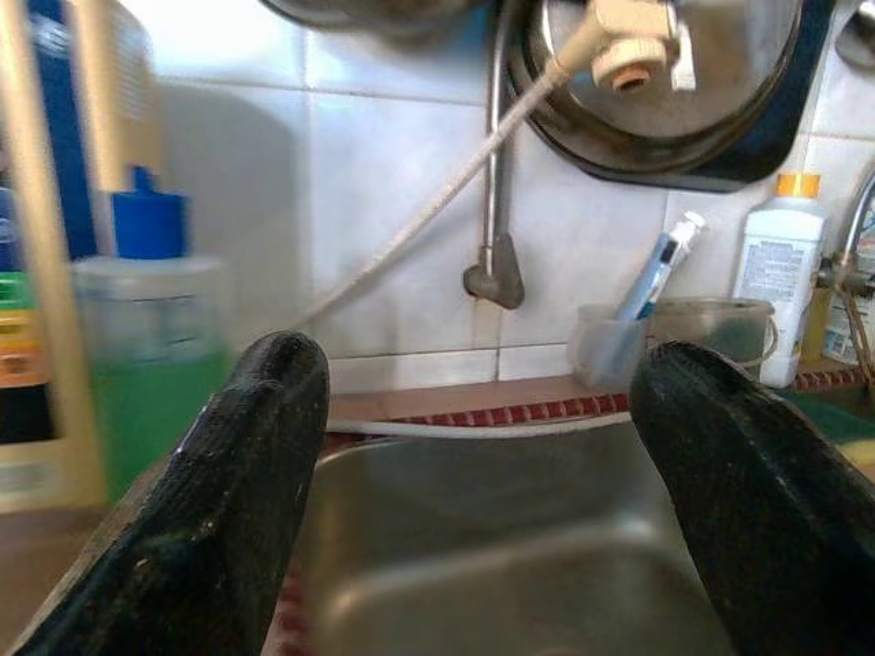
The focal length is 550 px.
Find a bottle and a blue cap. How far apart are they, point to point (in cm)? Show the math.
Bottle: at (782, 246), depth ≈ 57.2 cm
Blue cap: at (151, 217), depth ≈ 22.5 cm
Difference in the image plane ≈ 47.5 cm
Depth difference = 57.2 - 22.5 = 34.7 cm
Distance = √(difference in the image plane² + depth difference²) = √(47.5² + 34.7²) = 58.8 cm
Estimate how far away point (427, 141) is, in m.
0.50
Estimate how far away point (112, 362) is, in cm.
22.3
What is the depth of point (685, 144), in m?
0.51
